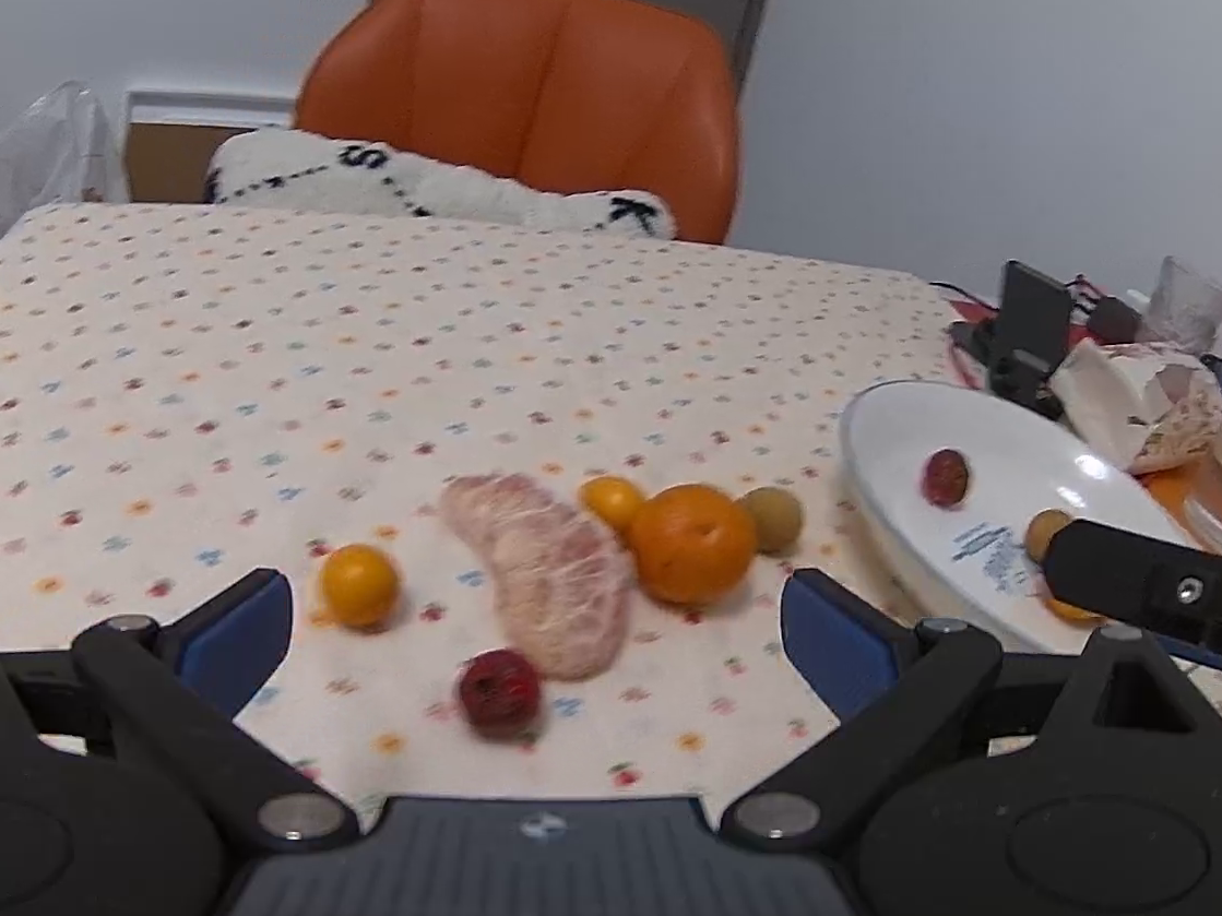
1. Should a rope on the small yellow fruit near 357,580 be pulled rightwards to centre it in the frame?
yes
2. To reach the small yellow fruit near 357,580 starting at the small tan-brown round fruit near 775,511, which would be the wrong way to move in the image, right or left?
right
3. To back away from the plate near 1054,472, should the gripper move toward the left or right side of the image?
left
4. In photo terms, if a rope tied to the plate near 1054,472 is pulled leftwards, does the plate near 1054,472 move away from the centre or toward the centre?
toward the centre
